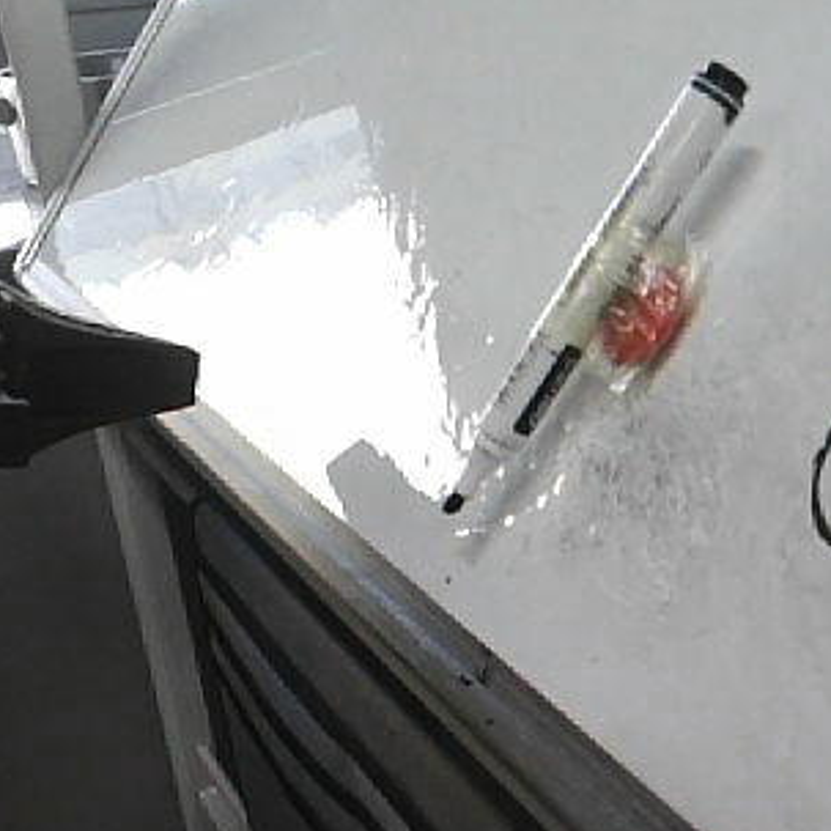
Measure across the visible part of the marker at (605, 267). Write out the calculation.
True span ~ 14.1 cm
Edge pixels: (452, 512), (731, 69)
Apparent span = sqrt((731 - 452)**2 + (512 - 69)**2) = 524 px
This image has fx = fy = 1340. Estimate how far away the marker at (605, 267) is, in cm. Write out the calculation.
Distance from the camera = focal length * true span / apparent span = 1340 * 14.1 / 524 = 36.1 cm
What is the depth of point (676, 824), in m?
0.298
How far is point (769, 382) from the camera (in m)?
0.330
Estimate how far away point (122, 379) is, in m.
0.457
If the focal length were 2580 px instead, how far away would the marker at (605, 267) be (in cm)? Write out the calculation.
Distance from the camera = focal length * true span / apparent span = 2580 * 14.1 / 524 = 69.4 cm
